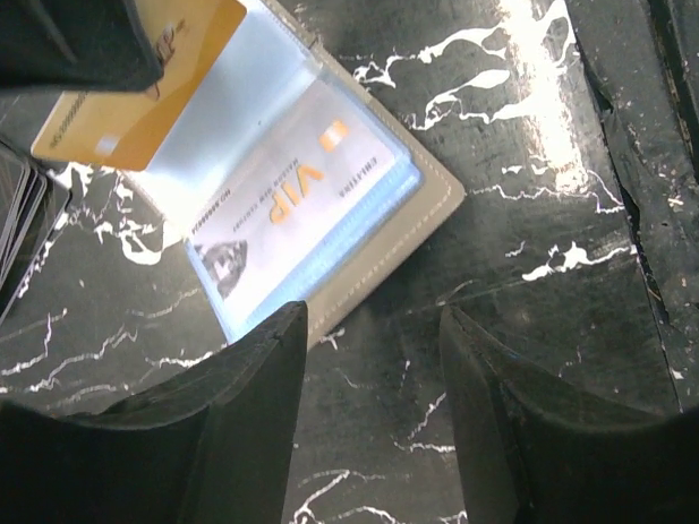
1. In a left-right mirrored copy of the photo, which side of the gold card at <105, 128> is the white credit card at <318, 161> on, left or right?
left
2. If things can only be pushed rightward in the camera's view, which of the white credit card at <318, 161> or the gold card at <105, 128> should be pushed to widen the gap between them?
the white credit card
